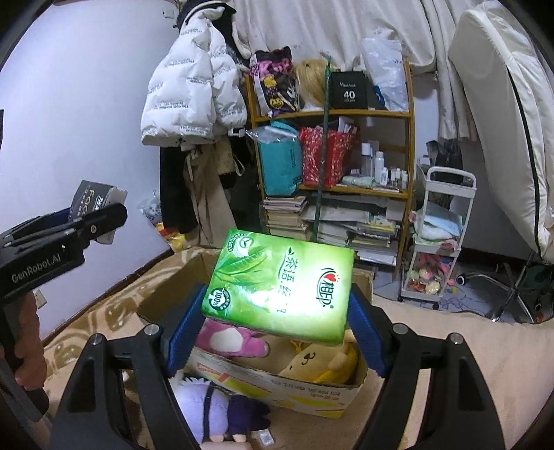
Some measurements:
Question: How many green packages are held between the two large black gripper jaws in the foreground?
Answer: There is one green package held between the jaws.

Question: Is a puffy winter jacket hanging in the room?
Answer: Yes, it is.

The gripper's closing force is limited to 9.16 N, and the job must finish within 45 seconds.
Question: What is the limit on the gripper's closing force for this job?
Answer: The gripper's closing force is limited to 9.16 N.

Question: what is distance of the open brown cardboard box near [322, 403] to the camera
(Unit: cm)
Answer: The depth is 14.2 cm.

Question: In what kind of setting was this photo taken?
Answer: The photo was taken in a cluttered indoor room with shelves and hanging clothes.

